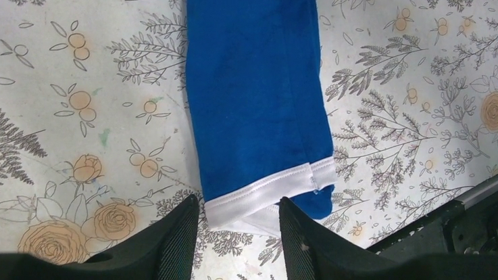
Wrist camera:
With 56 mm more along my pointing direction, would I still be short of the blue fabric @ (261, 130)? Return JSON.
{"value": true}
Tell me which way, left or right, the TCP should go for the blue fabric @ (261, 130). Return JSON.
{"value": "right"}
